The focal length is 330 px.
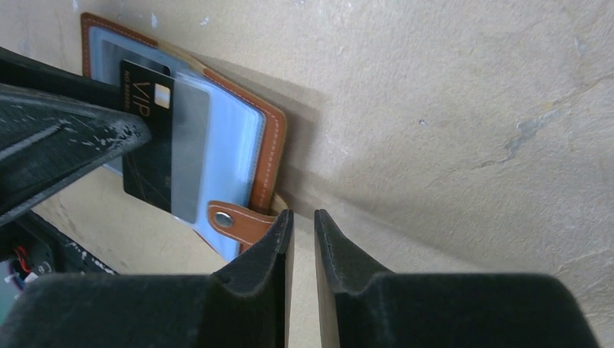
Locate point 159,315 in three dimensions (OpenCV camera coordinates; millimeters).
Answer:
(-14, 13, 31)

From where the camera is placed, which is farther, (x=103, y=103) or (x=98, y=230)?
(x=98, y=230)

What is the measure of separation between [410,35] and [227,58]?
8.9cm

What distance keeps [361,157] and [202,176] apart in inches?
3.39

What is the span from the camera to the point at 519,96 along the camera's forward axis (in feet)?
0.375

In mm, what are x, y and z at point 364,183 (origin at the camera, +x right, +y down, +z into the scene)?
(27, 4, 154)

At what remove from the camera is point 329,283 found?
0.228ft

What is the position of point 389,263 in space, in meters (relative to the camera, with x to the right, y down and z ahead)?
(0.040, 0.044, 0.162)

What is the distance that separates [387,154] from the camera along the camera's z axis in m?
0.144

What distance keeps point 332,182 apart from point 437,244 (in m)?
0.055

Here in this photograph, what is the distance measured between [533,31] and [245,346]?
123mm

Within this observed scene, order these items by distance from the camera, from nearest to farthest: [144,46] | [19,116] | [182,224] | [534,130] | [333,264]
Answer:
1. [333,264]
2. [534,130]
3. [19,116]
4. [144,46]
5. [182,224]

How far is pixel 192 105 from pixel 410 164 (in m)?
0.107

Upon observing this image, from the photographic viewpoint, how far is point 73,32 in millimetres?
219

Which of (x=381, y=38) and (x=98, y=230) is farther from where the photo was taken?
(x=98, y=230)

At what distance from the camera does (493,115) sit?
0.394 feet

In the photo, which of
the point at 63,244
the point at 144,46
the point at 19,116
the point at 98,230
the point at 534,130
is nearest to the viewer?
the point at 534,130

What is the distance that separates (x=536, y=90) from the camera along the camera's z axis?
0.111 metres

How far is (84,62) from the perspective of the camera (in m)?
0.207

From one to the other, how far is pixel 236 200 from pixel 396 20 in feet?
0.353

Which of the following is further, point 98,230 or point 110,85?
point 98,230

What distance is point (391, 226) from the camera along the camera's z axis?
6.09 inches

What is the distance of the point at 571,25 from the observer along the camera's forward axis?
0.102 metres
